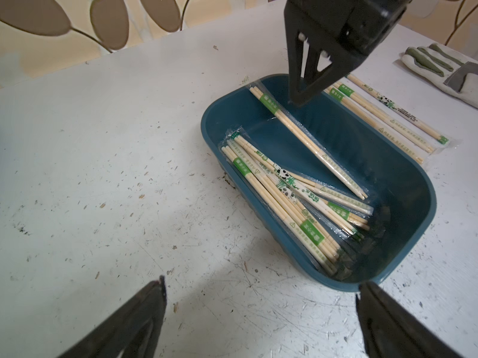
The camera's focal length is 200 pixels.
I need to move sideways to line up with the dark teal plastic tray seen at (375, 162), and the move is 13.7 cm to the right.
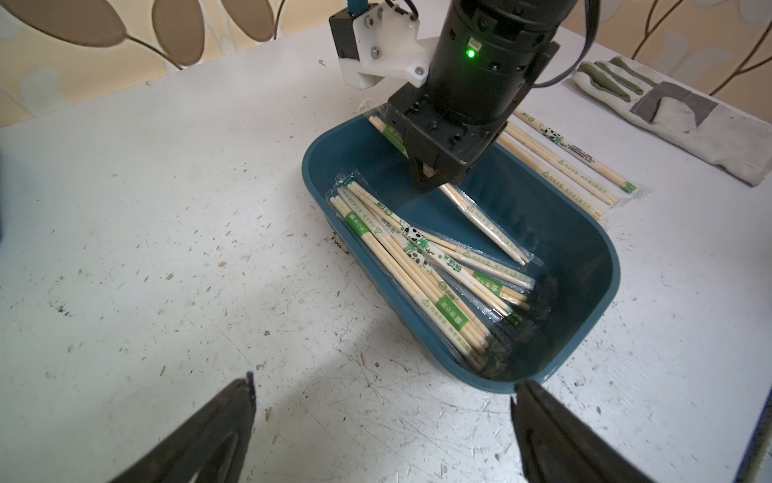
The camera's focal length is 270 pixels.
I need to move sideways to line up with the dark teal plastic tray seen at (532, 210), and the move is 13.2 cm to the right.
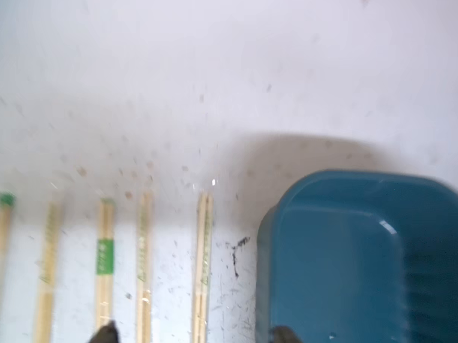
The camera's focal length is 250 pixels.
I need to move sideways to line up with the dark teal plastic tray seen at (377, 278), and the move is 16.8 cm to the right.
